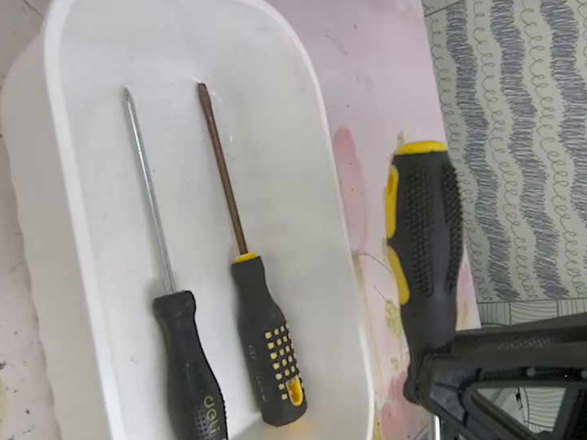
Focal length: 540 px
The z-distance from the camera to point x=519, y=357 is 17.8 cm.
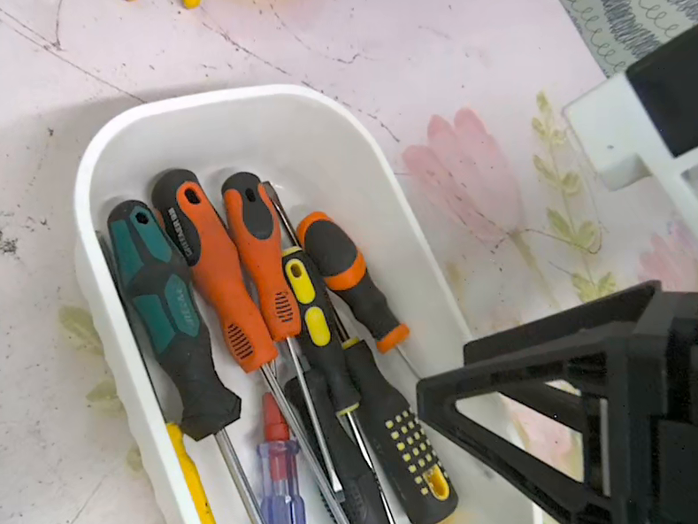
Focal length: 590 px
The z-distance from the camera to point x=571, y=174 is 54.0 cm.
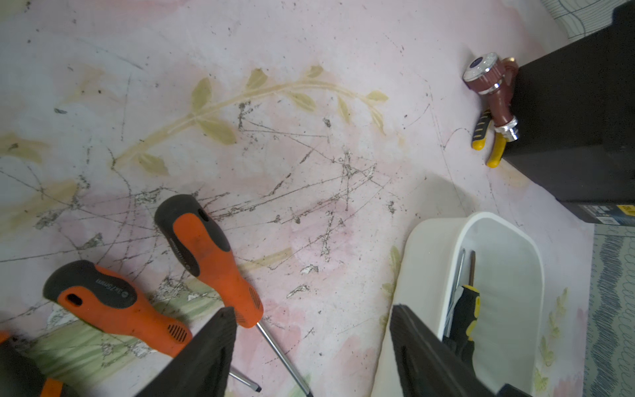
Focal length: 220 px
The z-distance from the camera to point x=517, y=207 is 35.7 cm.
